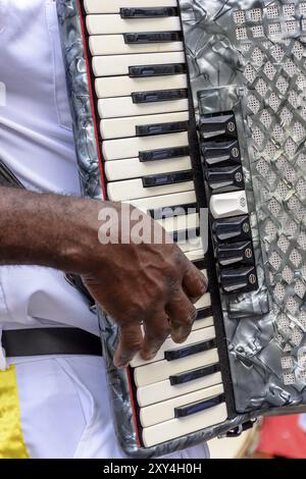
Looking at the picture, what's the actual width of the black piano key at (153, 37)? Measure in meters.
0.010 m, roughly.

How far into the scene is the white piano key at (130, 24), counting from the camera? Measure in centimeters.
The white piano key at (130, 24) sits about 124.3 cm away.

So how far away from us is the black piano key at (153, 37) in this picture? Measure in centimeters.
Around 125.6 cm.

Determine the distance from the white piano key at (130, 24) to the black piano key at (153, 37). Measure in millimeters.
It comes to 29 mm.

